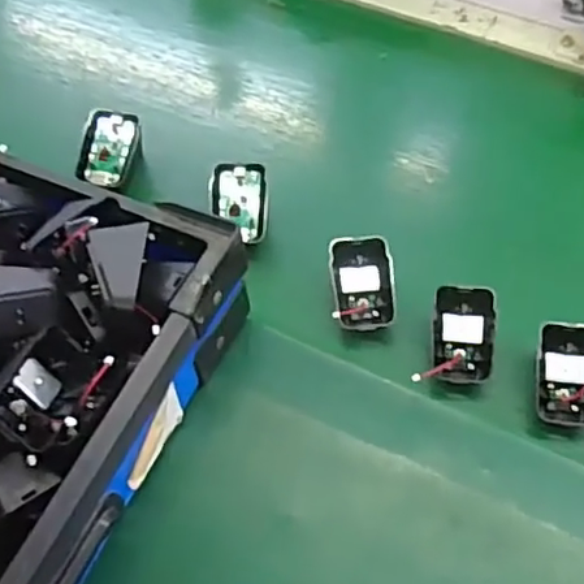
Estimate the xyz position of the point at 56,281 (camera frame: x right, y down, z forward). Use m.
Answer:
(-0.142, -0.005, 0.453)

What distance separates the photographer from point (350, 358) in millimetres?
541

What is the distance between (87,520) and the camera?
0.408 meters

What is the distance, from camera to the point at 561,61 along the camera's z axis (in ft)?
2.348

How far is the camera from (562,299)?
2.987ft

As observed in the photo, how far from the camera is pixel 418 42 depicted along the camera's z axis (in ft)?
2.852

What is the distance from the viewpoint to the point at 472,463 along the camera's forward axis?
46.6 centimetres

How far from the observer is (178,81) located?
71.6cm

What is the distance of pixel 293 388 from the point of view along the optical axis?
51.7 cm

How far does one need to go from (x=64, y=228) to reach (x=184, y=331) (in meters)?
0.111

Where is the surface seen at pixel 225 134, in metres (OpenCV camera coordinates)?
(-0.057, -0.140, 0.666)

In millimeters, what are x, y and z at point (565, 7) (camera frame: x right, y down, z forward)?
(287, -295, 750)

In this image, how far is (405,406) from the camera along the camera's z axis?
1.681 ft
